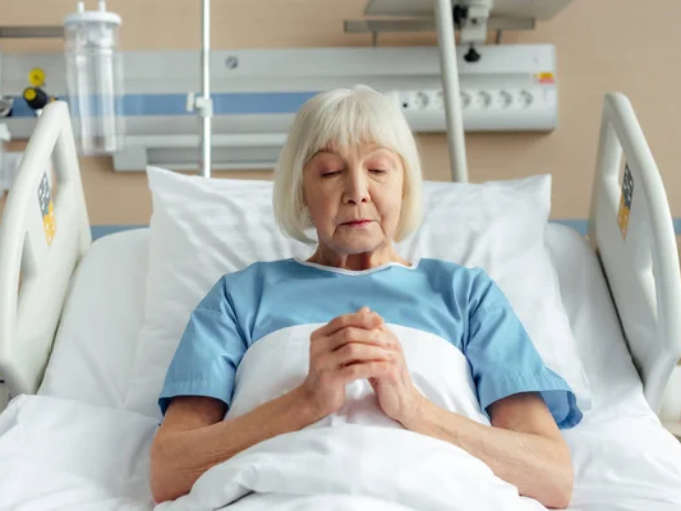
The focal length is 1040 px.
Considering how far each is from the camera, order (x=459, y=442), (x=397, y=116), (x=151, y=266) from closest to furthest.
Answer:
(x=459, y=442) → (x=397, y=116) → (x=151, y=266)

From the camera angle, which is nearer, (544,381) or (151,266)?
(544,381)

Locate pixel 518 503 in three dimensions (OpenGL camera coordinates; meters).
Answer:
(0.24, -0.34, -1.41)

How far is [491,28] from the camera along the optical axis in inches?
126

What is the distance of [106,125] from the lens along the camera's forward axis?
114 inches

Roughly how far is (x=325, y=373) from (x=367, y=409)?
112 mm

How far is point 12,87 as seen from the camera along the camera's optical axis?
326 cm

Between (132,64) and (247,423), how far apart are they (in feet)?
6.51

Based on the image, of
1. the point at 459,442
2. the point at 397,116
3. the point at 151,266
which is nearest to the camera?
the point at 459,442

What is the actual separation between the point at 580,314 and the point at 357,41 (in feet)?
4.81

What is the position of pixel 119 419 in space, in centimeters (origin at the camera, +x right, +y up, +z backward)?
(-39, -29, -185)

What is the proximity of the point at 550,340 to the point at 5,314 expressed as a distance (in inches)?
39.6

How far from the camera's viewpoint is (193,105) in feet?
8.36

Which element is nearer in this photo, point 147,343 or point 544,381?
point 544,381

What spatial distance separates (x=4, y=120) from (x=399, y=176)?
1852mm

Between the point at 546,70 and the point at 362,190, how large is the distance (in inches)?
66.2

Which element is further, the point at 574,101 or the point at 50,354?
the point at 574,101

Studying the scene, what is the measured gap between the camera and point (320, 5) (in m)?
3.33

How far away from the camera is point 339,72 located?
3.23 m

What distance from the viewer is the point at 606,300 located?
2.22m

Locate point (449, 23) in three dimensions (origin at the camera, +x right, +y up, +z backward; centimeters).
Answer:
(27, 58, -259)

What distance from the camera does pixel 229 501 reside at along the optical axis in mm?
1413

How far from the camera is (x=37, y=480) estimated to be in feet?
5.35
